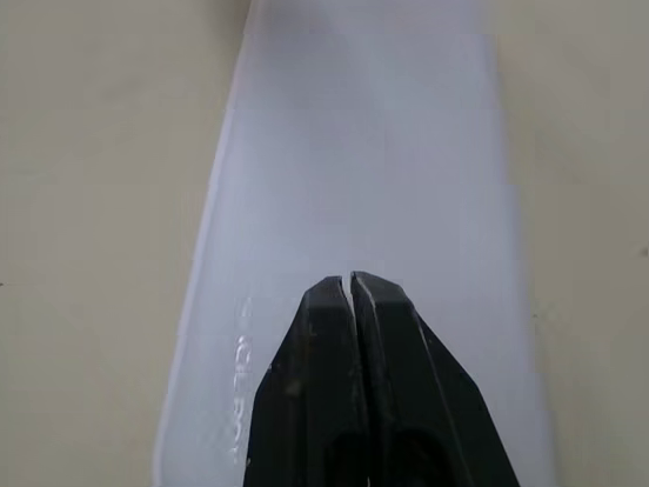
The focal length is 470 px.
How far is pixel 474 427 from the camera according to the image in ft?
0.199

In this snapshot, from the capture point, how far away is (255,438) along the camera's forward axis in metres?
0.061

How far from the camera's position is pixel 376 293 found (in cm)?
7.9

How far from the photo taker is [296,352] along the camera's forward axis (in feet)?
0.224

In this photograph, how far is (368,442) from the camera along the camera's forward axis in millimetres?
60

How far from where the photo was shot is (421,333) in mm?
71
